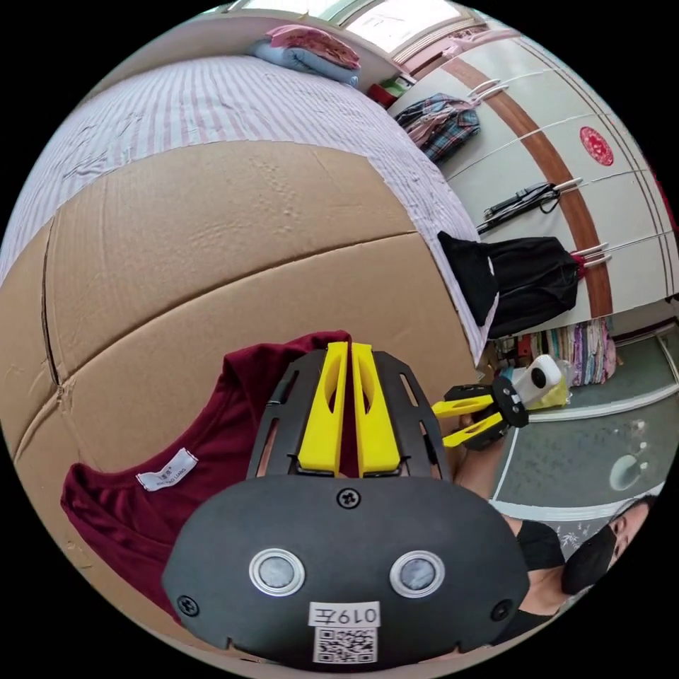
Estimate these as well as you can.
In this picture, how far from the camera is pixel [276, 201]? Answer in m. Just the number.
0.293

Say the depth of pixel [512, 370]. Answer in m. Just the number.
2.072

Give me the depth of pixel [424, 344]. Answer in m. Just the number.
0.448

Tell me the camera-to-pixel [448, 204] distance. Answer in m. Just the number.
0.851

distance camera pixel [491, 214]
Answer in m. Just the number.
1.411

